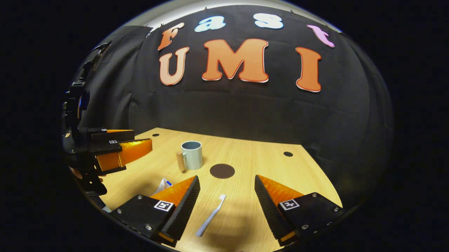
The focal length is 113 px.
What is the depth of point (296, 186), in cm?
27.7
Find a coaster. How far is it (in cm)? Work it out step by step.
Position in the image: (222, 171)
Opposite edges: (209, 171), (235, 171)
Apparent span = 235 - 209 = 26 px
Actual span ≈ 9.0 cm
Distance = focal length · actual span / apparent span = 113 · 9.0 / 26 = 39.1 cm
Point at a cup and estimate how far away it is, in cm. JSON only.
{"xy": [191, 154], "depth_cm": 36.0}
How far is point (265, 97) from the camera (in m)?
0.54
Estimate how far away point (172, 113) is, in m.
0.74
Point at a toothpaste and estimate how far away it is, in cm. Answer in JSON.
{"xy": [162, 185], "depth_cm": 24.7}
